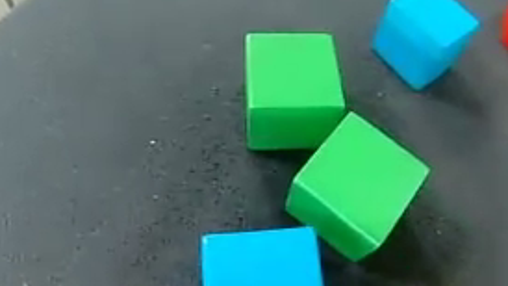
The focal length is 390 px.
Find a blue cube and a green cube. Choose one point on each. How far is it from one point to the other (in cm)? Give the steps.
Blue cube: pixel (262, 275), depth: about 9.3 cm
Green cube: pixel (353, 190), depth: about 10.6 cm
Gap in the image plane: about 3.1 cm
Depth gap = 10.6 - 9.3 = 1.3 cm
Total distance = sqrt(gap in the image plane^2 + depth gap^2) = sqrt(3.1^2 + 1.3^2) = 3.4 cm
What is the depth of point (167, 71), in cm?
15.4
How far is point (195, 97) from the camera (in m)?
0.15
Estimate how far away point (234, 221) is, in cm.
13.0
